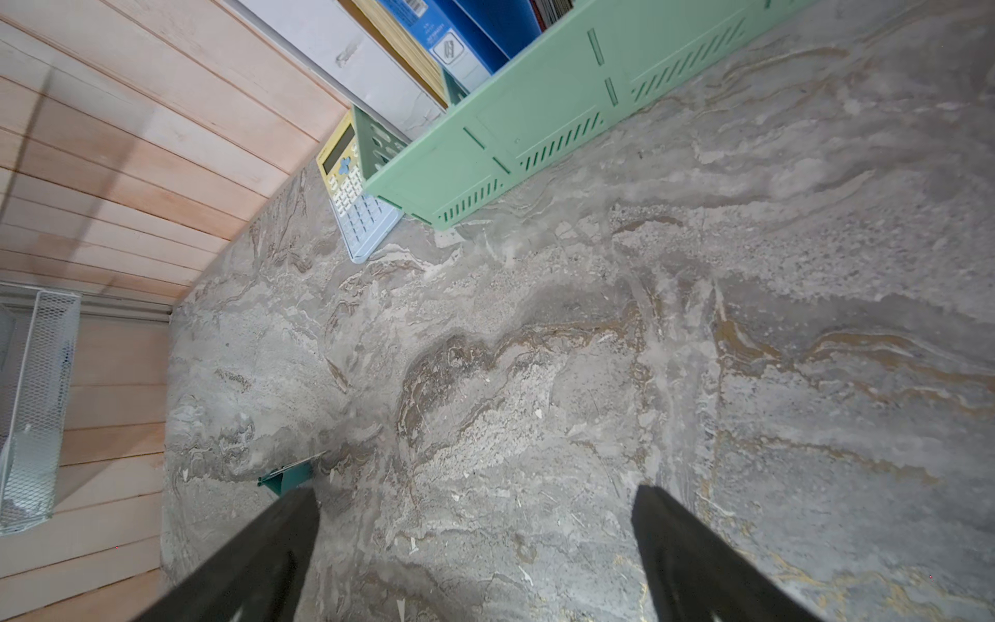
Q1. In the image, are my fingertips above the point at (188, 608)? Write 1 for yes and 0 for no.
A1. 1

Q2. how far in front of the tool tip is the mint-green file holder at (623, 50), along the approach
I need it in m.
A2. 0.166

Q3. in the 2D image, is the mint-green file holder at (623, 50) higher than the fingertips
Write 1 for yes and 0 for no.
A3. 1

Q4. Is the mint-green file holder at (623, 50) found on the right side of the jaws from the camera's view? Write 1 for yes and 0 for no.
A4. 1

